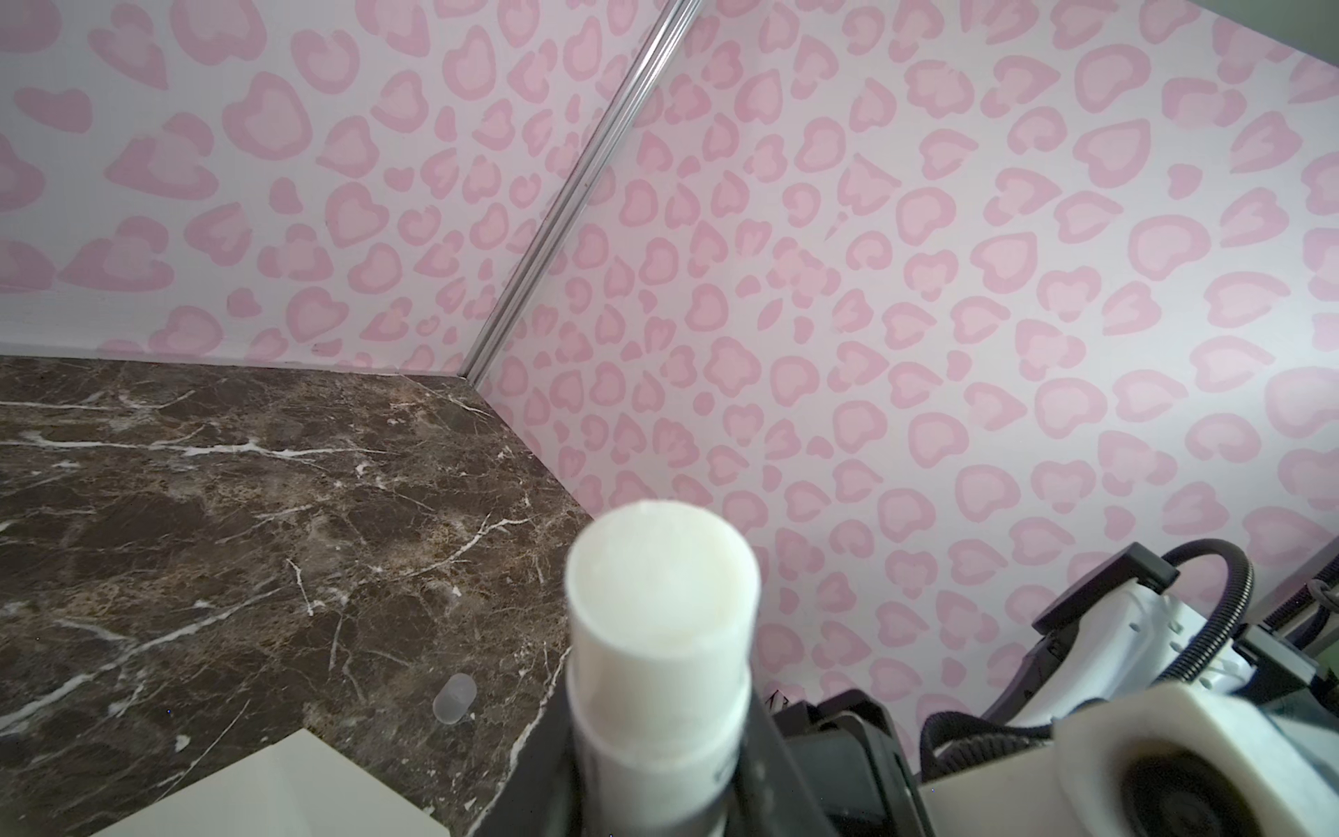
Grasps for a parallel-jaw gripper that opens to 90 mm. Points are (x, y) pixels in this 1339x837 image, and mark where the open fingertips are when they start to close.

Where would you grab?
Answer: [[440, 738], [462, 671]]

